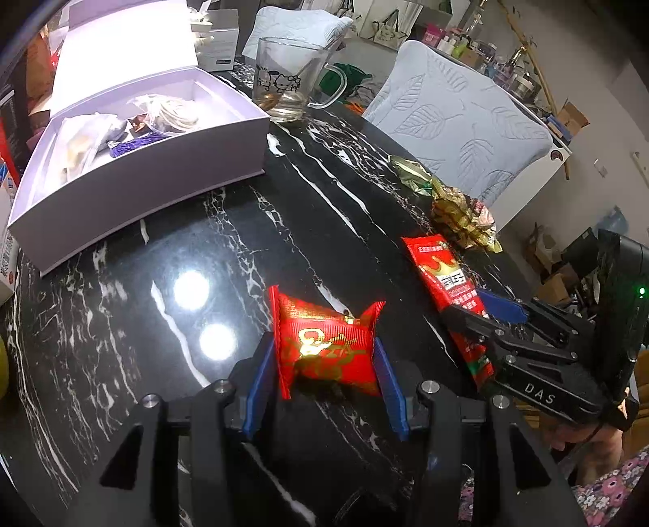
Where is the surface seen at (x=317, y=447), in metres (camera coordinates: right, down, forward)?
(-0.003, 0.094, 0.112)

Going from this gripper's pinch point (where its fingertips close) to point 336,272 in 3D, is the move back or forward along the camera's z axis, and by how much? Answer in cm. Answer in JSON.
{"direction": "forward", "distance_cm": 4.5}

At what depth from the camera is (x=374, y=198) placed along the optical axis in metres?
0.24

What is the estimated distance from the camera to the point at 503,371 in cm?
10.3

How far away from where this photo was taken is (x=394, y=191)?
255 mm

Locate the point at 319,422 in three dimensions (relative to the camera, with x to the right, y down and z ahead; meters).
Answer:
(-0.002, 0.082, 0.120)

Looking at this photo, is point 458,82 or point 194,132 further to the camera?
point 458,82

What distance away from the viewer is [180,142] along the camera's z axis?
0.427ft

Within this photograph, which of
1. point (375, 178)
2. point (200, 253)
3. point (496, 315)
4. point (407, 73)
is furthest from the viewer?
point (407, 73)

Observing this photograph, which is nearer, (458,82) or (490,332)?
(490,332)

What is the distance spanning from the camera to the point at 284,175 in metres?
0.22

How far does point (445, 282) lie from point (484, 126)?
0.50 meters

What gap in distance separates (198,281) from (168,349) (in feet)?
0.15

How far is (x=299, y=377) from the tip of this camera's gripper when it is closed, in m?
0.03

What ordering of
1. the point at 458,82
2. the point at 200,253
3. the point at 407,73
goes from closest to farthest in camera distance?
1. the point at 200,253
2. the point at 458,82
3. the point at 407,73

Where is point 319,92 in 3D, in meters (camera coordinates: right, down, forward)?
(-0.006, -0.355, 0.391)

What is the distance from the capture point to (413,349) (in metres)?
0.16

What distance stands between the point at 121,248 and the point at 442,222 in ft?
0.93

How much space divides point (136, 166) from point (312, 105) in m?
0.25

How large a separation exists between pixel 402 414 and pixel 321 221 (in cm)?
15.9

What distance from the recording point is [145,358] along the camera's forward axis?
108mm

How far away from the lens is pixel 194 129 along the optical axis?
0.21 metres

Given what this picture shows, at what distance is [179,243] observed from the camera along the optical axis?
0.498 ft

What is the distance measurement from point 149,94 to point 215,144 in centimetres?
21.9

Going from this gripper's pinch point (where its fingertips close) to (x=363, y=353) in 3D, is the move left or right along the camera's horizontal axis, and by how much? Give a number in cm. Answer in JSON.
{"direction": "right", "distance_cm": 1.8}

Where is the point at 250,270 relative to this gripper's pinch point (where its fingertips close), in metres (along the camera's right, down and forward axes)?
(-0.047, -0.037, 0.027)
